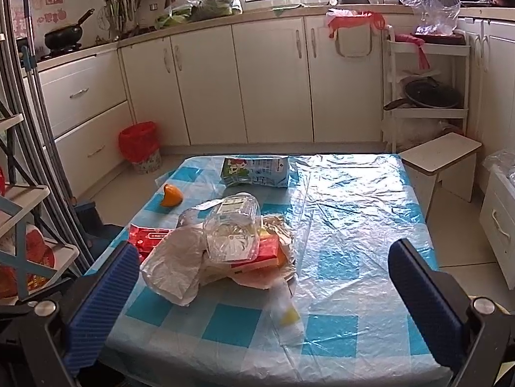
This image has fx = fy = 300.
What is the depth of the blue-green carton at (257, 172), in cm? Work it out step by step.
True size ≈ 12.7 cm
Opposite edges: (220, 172), (288, 172)
Size in pixels = 288 - 220 = 68 px
Distance = focal length · true size / size in pixels = 300 · 12.7 / 68 = 56.0 cm
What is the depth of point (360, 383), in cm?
21.8
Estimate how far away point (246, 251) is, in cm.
32.3
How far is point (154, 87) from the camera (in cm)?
169.1
